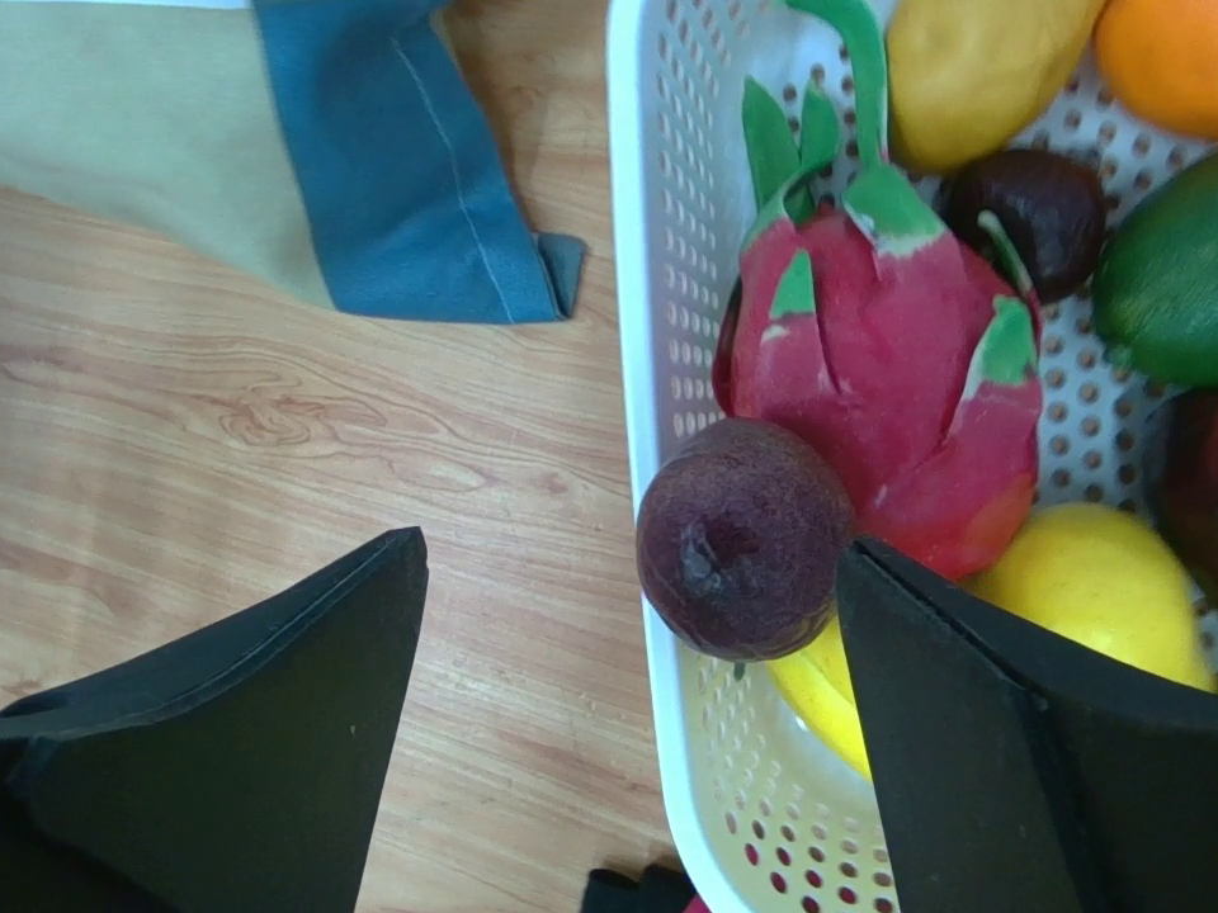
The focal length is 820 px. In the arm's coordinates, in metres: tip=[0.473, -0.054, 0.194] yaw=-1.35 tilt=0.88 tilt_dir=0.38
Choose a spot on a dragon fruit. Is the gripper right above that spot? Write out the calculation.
Dragon fruit: at (896, 381)
Where the gripper would land: (658, 526)
Error right in the image: about 0.056 m
Error up in the image: about 0.035 m
Image right, in the arm's axes = (cos(yaw), sin(yaw)) = (cos(-1.35), sin(-1.35)) = (0.219, -0.976)
Image up, in the arm's axes = (-sin(yaw), cos(yaw)) = (0.976, 0.219)
Move = error right * image right + error up * image up = 0.056 * (0.219, -0.976) + 0.035 * (0.976, 0.219) = (0.046, -0.047) m
Goal = tip + move = (0.473, -0.054) + (0.046, -0.047) = (0.519, -0.101) m
Distance to move = sqrt(0.046^2 + (-0.047)^2) = 0.066 m
Lined up (within 0.02 m)? 0.066 >= 0.02, so no
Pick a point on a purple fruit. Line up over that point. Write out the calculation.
Purple fruit: at (746, 539)
Where the gripper would land: (658, 526)
Error right in the image: about 0.020 m
Error up in the image: about -0.002 m
Image right, in the arm's axes = (cos(yaw), sin(yaw)) = (cos(-1.35), sin(-1.35)) = (0.219, -0.976)
Image up, in the arm's axes = (-sin(yaw), cos(yaw)) = (0.976, 0.219)
Move = error right * image right + error up * image up = 0.020 * (0.219, -0.976) + (-0.002) * (0.976, 0.219) = (0.002, -0.020) m
Goal = tip + move = (0.473, -0.054) + (0.002, -0.020) = (0.475, -0.074) m
Distance to move = sqrt(0.002^2 + (-0.020)^2) = 0.02010 m
Lined up before moving (within 0.02 m)? 0.02010 >= 0.02, so no
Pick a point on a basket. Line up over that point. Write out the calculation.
Basket: at (638, 228)
Where the gripper would land: (658, 526)
Error right in the image: about -0.013 m
Error up in the image: about 0.081 m
Image right, in the arm's axes = (cos(yaw), sin(yaw)) = (cos(-1.35), sin(-1.35)) = (0.219, -0.976)
Image up, in the arm's axes = (-sin(yaw), cos(yaw)) = (0.976, 0.219)
Move = error right * image right + error up * image up = -0.013 * (0.219, -0.976) + 0.081 * (0.976, 0.219) = (0.076, 0.030) m
Goal = tip + move = (0.473, -0.054) + (0.076, 0.030) = (0.549, -0.024) m
Distance to move = sqrt(0.076^2 + 0.030^2) = 0.082 m
Lined up before moving (within 0.02 m)? 0.082 >= 0.02, so no
